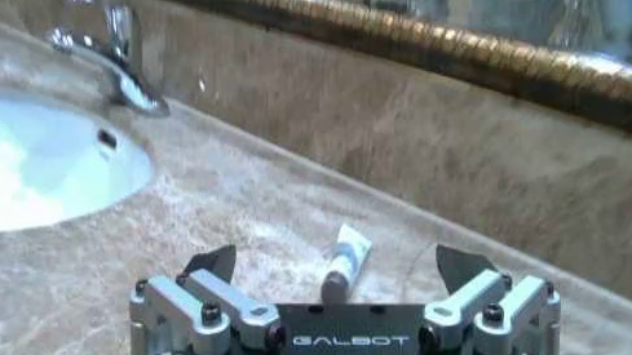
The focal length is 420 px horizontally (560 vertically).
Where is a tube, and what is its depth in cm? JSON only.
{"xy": [353, 247], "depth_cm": 39.2}
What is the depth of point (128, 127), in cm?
61.6
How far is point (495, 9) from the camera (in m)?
1.187
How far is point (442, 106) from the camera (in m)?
0.513
